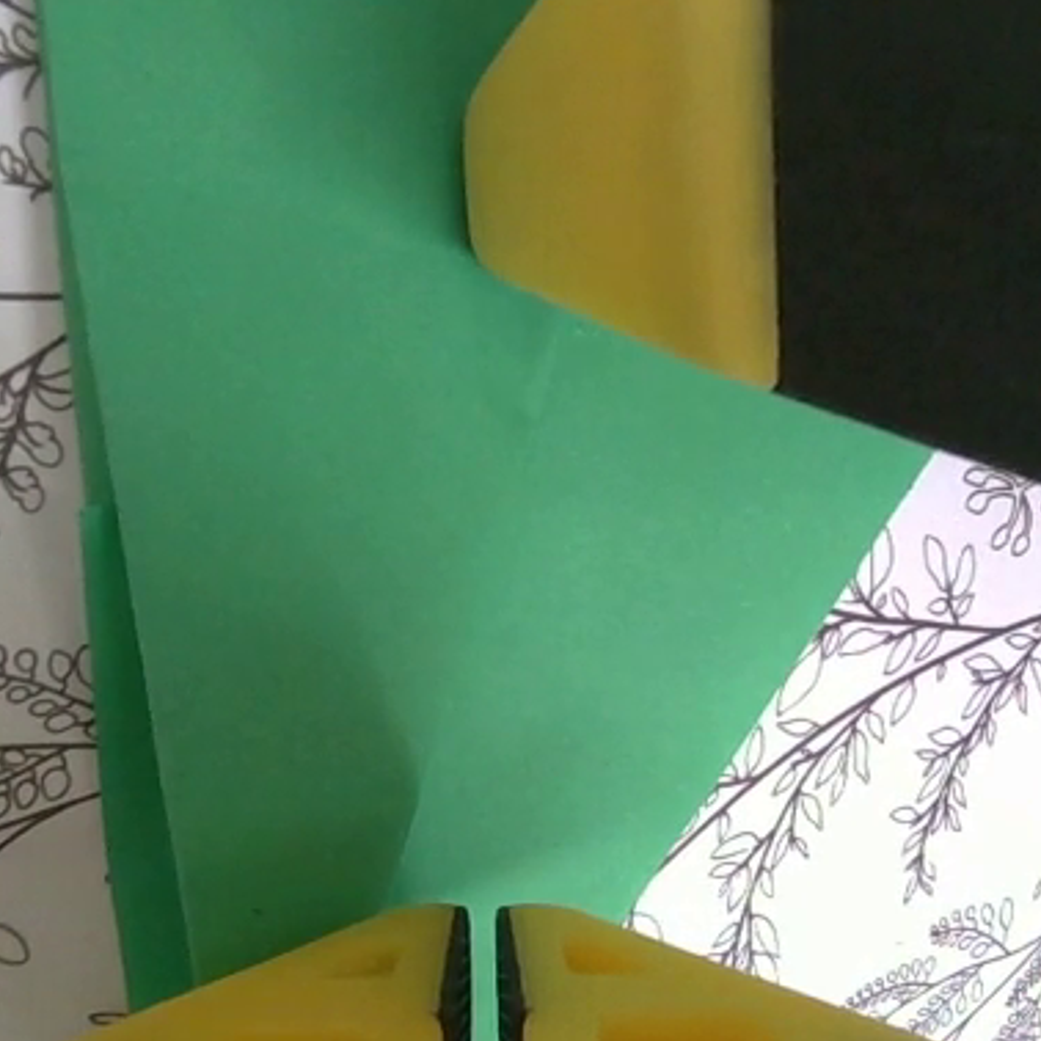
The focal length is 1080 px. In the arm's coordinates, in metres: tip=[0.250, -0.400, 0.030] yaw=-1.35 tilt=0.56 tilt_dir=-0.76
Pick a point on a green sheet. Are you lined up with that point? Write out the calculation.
Green sheet: at (464, 571)
Where the gripper would land: (418, 888)
Gap right in the image ≈ 0.005 m
Gap up in the image ≈ 0.032 m
Image right, in the arm's axes = (cos(yaw), sin(yaw)) = (cos(-1.35), sin(-1.35)) = (0.219, -0.976)
Image up, in the arm's axes = (-sin(yaw), cos(yaw)) = (0.976, 0.219)
Move = gap right · image right + gap up · image up = 0.005 · (0.219, -0.976) + 0.032 · (0.976, 0.219) = (0.032, 0.002) m
Goal = tip + move = (0.250, -0.400) + (0.032, 0.002) = (0.282, -0.398) m
Distance to move = √(0.032² + 0.002²) = 0.032 m
Lined up (within 0.02 m)? 0.032 ≥ 0.02, so no
